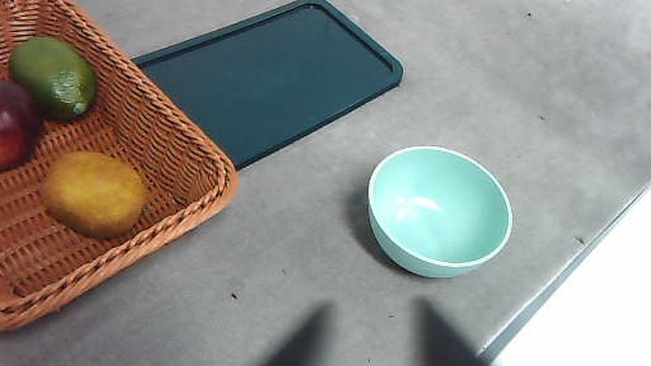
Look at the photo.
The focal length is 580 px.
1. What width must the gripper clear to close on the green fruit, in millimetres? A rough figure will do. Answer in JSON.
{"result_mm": 50}
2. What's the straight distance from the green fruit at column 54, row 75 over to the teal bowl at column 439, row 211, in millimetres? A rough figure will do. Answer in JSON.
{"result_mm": 340}
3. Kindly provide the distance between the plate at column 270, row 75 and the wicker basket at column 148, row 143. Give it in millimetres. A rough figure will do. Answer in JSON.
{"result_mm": 163}
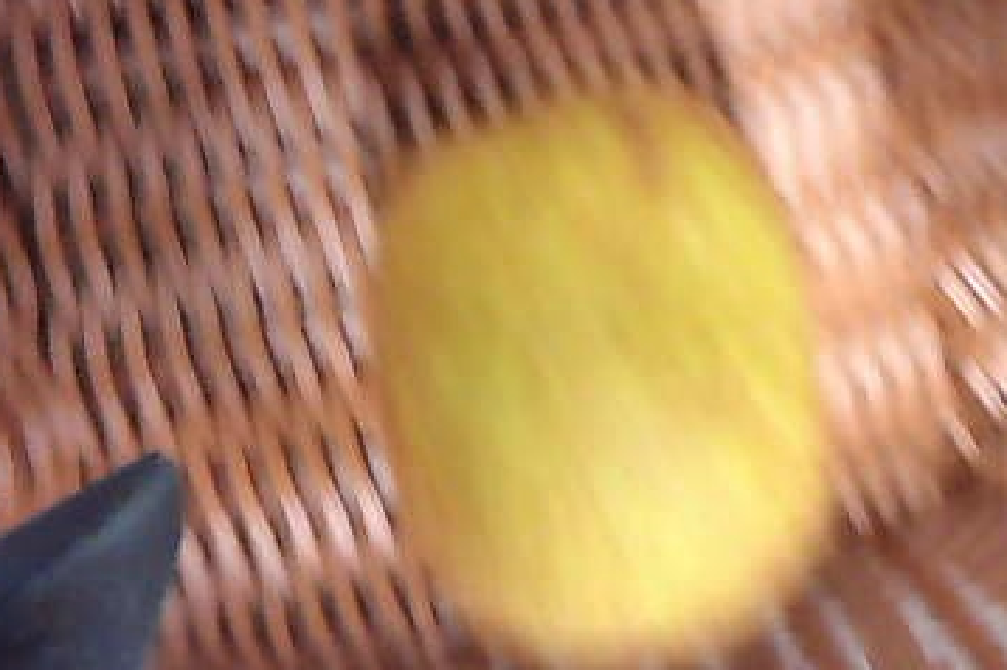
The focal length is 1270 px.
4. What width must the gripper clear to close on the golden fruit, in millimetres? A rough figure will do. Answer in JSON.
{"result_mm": 53}
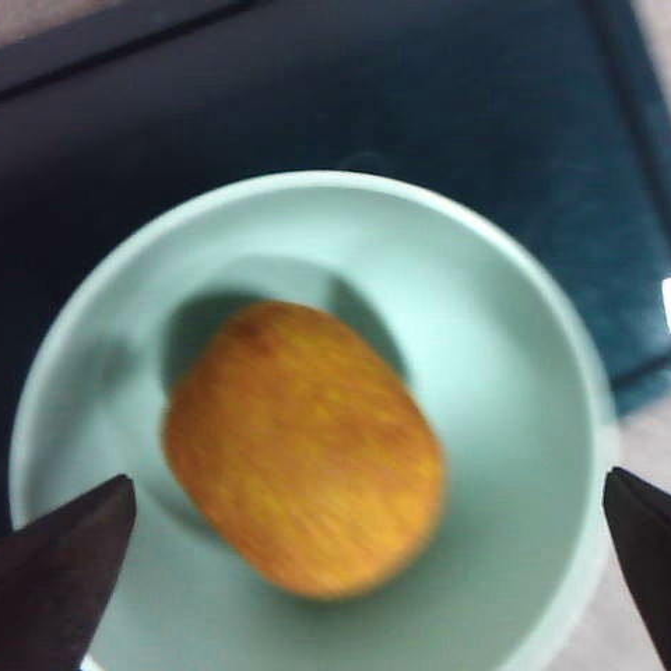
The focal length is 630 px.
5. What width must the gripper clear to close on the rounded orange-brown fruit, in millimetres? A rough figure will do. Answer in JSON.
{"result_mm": 70}
